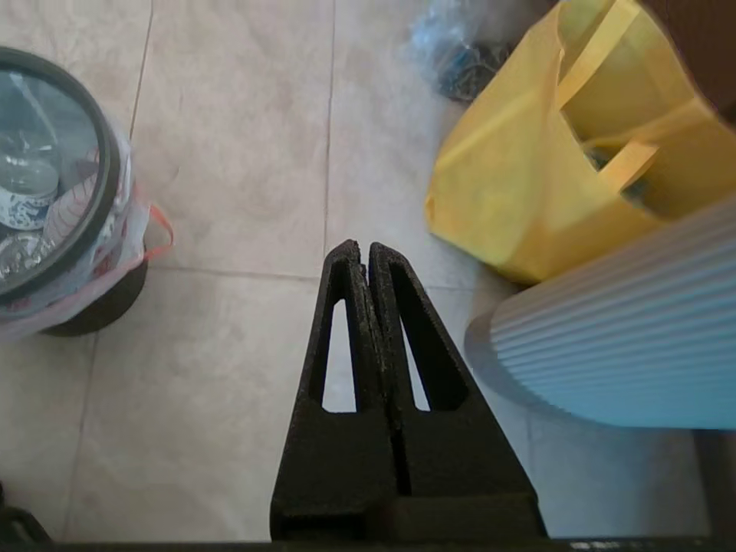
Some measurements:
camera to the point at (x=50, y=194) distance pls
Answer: ~48.6 centimetres
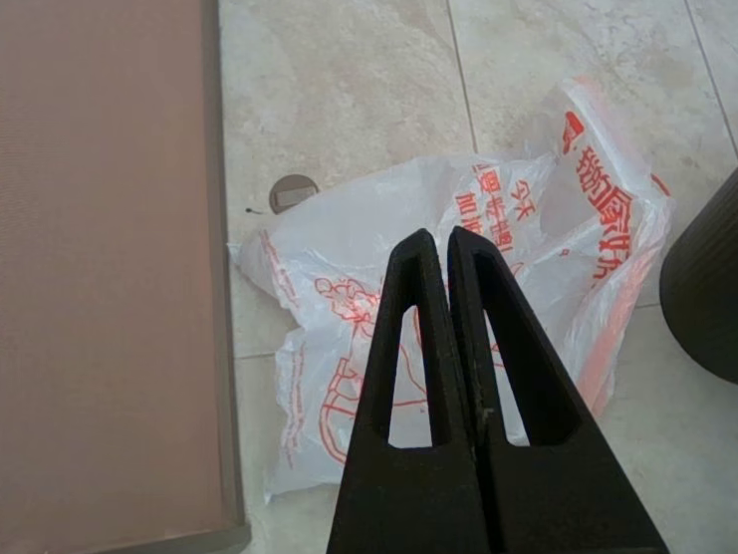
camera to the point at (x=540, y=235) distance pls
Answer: ~62.5 centimetres
